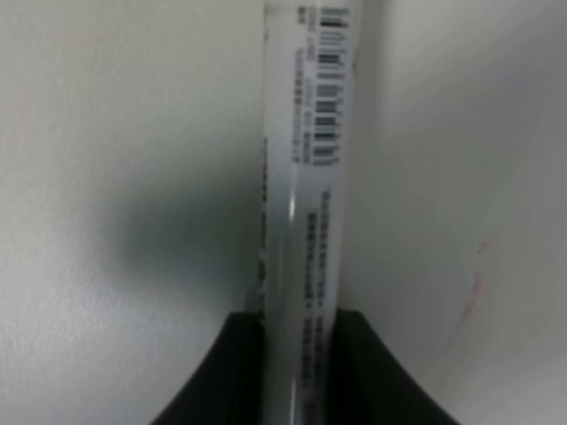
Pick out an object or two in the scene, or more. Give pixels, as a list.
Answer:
- printed barrel [305, 175]

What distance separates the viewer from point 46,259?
12.3 centimetres

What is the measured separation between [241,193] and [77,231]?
3.7 cm

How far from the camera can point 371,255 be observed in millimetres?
124

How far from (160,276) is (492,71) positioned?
0.084 meters

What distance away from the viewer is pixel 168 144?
4.64 inches

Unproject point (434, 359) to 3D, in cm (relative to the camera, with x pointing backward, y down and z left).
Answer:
(-10.5, 2.8, -2.8)

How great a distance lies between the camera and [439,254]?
125mm

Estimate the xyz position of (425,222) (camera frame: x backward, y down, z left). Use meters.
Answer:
(-0.123, 0.002, -0.032)

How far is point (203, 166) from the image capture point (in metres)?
0.119

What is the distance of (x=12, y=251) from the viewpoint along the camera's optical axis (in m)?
0.123

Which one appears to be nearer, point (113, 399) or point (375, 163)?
point (113, 399)

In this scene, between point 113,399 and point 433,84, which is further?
point 433,84

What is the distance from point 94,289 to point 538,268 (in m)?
0.100

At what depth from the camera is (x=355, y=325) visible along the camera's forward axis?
108 mm

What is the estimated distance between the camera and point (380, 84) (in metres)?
0.117

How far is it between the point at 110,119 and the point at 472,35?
77 mm

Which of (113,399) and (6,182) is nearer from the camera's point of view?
(113,399)
